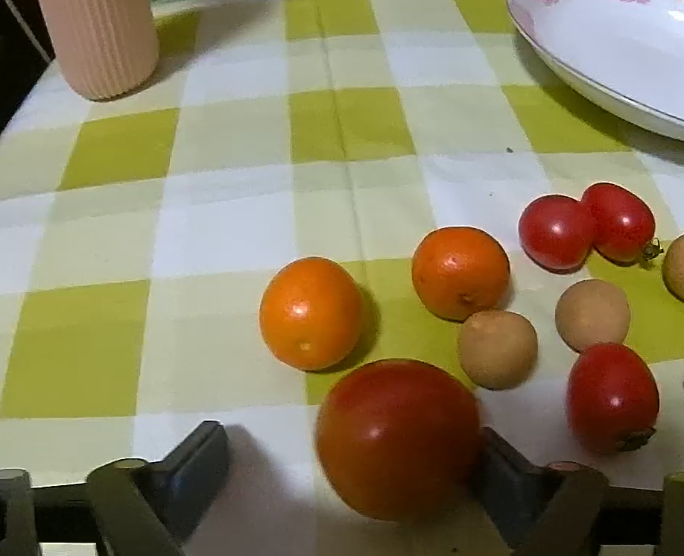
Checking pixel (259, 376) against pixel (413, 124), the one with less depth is pixel (259, 376).
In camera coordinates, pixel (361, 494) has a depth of 12.7 centimetres.
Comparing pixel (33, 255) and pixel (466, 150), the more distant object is pixel (466, 150).
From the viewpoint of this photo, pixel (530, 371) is 17.6 centimetres away.
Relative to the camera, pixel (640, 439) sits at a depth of 14.3 centimetres.
